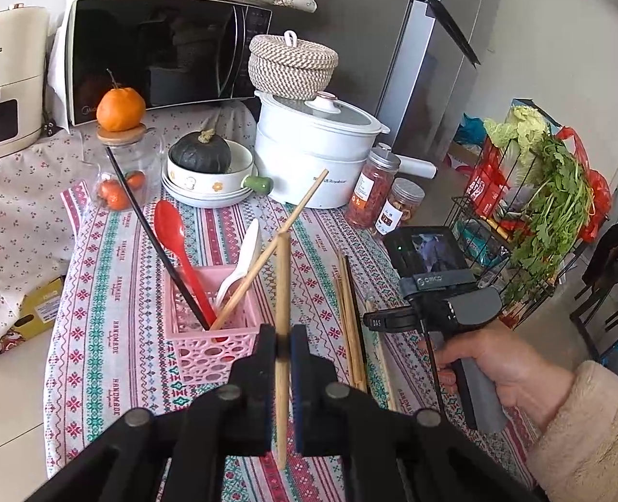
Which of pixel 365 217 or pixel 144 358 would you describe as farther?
pixel 365 217

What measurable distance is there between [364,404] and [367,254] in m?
0.443

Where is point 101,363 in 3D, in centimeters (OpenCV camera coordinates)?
(-21.5, 11.8, 23.8)

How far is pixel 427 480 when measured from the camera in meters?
0.047

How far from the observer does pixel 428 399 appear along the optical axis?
0.313 metres

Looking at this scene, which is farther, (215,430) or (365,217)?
(365,217)

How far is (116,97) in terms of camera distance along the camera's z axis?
32.6 cm

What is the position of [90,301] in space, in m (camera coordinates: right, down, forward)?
(-0.261, 0.060, 0.283)

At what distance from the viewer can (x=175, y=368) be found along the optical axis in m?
0.268

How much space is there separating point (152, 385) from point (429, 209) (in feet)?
5.055

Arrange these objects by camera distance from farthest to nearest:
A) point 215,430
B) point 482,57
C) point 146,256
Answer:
point 482,57
point 146,256
point 215,430

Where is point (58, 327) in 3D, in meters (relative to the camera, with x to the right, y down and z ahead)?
(-0.288, 0.088, 0.244)

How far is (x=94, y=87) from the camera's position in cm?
35.7

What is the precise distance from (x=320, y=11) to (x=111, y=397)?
0.935 metres

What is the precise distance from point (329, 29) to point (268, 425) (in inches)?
34.16

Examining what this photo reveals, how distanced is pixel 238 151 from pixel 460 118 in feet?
3.890

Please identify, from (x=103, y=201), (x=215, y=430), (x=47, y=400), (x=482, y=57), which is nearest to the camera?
(x=215, y=430)

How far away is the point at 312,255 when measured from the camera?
463 millimetres

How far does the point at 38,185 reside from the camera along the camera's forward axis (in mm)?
387

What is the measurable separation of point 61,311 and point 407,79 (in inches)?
31.21

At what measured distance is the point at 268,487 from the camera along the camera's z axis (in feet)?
0.664

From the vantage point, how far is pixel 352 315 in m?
0.378

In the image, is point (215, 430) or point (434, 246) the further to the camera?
point (434, 246)
